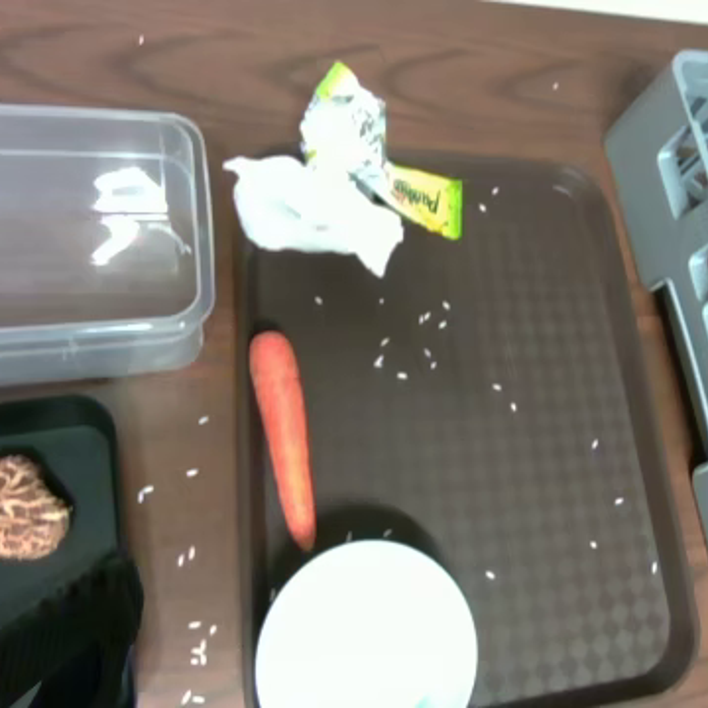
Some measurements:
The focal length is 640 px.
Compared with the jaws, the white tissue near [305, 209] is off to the left.
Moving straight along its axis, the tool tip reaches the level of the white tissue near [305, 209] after 14.8 inches.
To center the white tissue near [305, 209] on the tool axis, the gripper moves 3.9 inches to the left and 1.3 inches down.
